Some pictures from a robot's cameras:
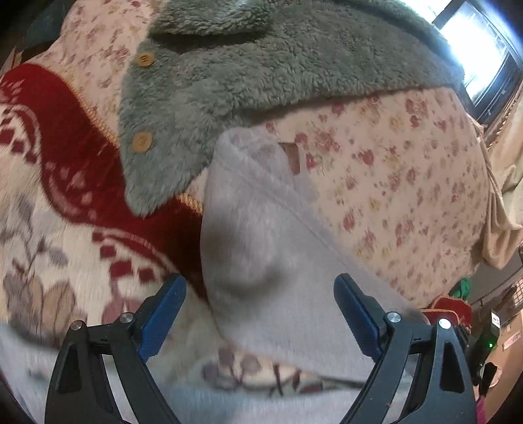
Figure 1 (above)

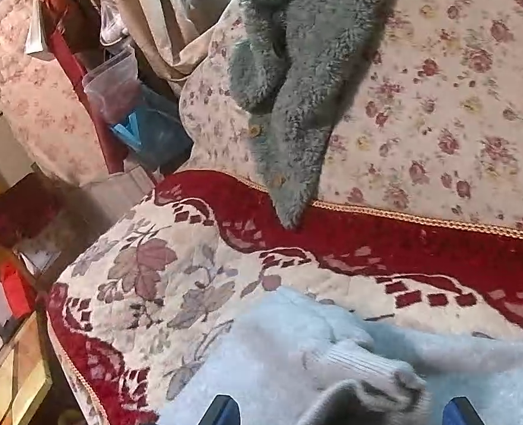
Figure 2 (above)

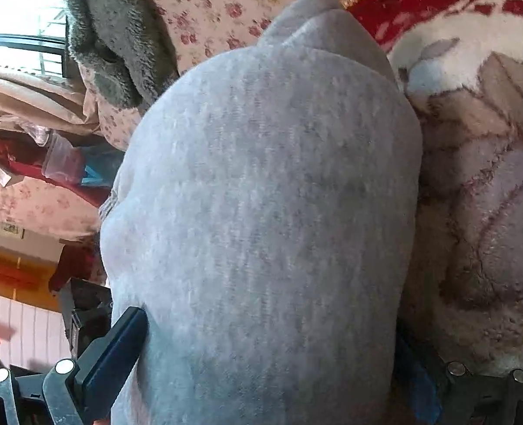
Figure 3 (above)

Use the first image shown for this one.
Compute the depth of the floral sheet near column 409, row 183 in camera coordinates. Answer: 296 mm.
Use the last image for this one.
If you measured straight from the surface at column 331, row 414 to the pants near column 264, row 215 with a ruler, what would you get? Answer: 67 mm.
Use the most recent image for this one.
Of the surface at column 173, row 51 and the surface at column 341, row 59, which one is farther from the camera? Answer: The surface at column 173, row 51.
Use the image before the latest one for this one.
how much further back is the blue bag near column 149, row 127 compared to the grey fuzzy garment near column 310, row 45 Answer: 593 mm.
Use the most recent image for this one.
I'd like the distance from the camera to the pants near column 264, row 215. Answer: 79 mm.
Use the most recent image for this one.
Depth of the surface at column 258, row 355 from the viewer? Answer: 70 mm.
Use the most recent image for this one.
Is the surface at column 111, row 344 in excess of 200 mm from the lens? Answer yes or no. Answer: No.
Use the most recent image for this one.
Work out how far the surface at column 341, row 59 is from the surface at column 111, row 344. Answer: 129 mm.
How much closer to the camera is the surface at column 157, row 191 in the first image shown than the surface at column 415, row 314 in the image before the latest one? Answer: 117 mm.
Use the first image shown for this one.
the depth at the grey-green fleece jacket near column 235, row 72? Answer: 178 mm.
